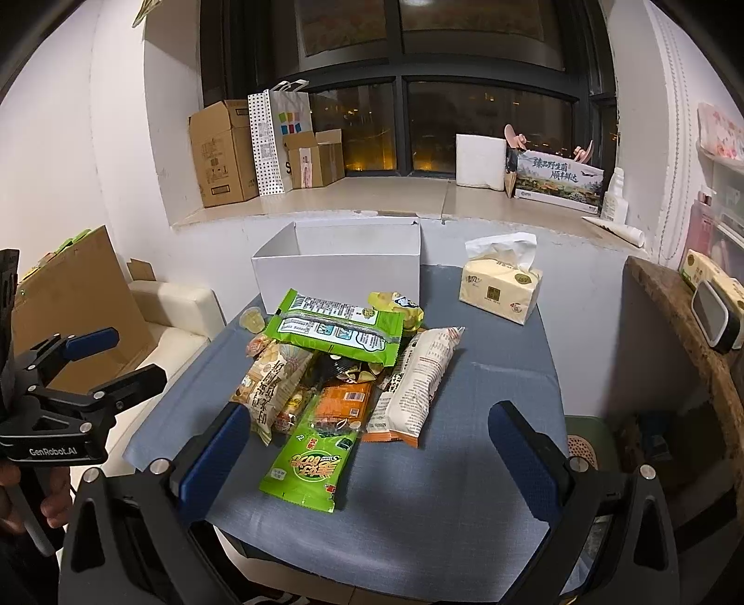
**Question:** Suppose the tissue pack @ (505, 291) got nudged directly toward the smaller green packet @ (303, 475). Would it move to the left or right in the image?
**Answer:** left

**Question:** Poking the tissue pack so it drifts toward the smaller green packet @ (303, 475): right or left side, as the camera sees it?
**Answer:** right

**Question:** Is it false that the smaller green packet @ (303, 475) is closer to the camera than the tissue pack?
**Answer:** no

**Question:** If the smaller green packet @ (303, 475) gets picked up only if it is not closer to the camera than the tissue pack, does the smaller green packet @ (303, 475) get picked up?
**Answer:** no

